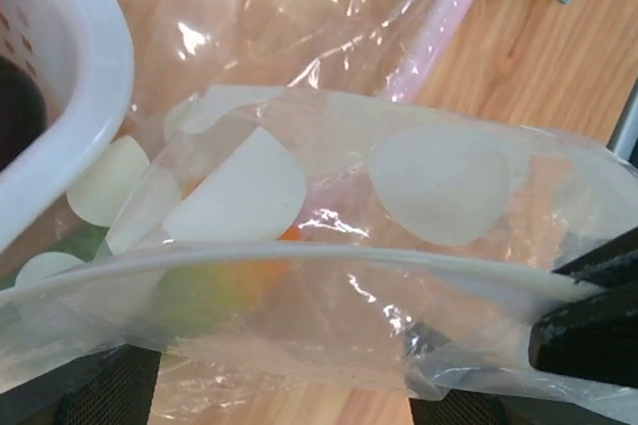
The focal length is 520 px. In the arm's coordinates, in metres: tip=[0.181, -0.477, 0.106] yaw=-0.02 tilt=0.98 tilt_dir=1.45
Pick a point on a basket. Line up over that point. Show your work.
Basket: pixel (62, 29)
Going straight down, the gripper lands at: (280, 338)
Error right in the picture ≈ -0.063 m
Error up in the picture ≈ 0.083 m
Picture right, in the arm's axes = (cos(yaw), sin(yaw)) = (cos(-0.02), sin(-0.02)) = (1.000, -0.020)
Picture up, in the arm's axes = (-sin(yaw), cos(yaw)) = (0.020, 1.000)
Move = error right · picture right + error up · picture up = -0.063 · (1.000, -0.020) + 0.083 · (0.020, 1.000) = (-0.061, 0.084) m
Target = tip + move = (0.181, -0.477) + (-0.061, 0.084) = (0.120, -0.393) m
Length of the move = √((-0.061)² + 0.084²) = 0.104 m
Lined up to begin with (within 0.02 m)? 0.104 ≥ 0.02, so no
